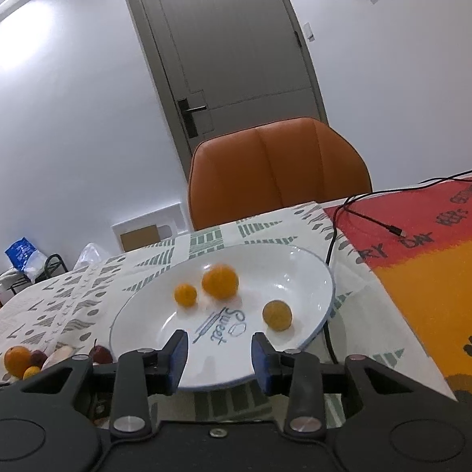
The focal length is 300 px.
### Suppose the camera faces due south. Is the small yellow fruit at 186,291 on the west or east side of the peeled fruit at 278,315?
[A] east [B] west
A

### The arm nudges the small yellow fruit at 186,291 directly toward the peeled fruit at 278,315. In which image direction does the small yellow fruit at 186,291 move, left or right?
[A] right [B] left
A

